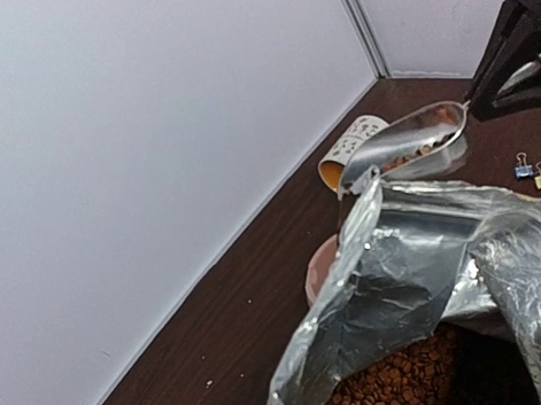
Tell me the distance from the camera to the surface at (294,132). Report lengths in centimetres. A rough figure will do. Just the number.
79

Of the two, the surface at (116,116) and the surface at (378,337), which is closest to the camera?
surface at (378,337)

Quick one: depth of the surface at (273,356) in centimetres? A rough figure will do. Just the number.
48

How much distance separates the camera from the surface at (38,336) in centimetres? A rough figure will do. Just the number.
53

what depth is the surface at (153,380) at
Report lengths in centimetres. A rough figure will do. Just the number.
56

